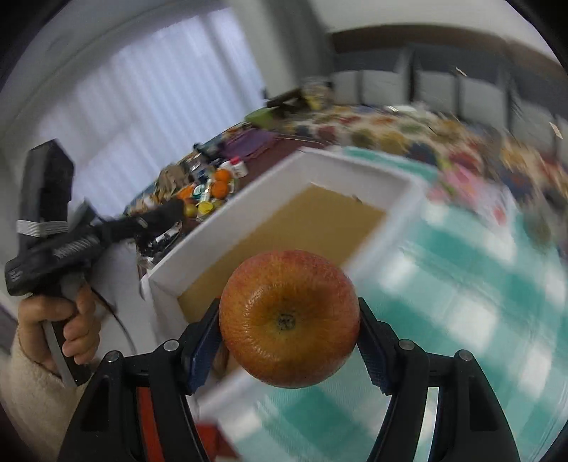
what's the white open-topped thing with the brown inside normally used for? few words holding or storing things
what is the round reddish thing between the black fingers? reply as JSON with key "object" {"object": "fruit"}
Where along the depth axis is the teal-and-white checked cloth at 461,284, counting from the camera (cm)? 26.5
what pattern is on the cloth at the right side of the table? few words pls teal and white checks
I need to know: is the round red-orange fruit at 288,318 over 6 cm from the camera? Yes
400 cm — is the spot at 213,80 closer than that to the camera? Yes
